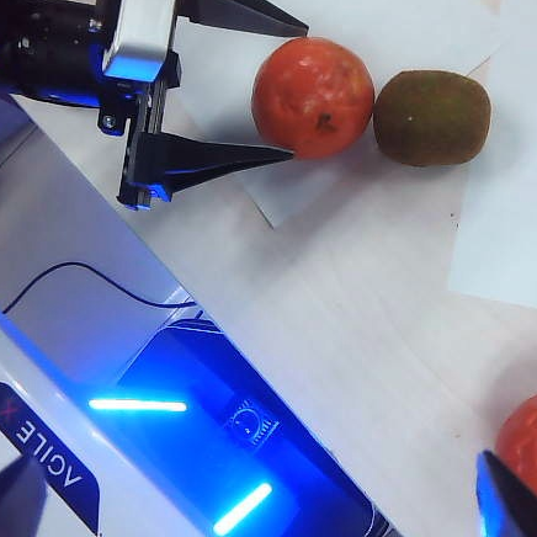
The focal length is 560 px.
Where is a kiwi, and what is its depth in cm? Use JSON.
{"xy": [432, 116], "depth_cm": 33.4}
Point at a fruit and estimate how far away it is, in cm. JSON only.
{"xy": [312, 96], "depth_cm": 32.6}
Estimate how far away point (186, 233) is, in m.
0.411
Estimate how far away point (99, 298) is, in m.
1.283
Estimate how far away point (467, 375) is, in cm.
34.7
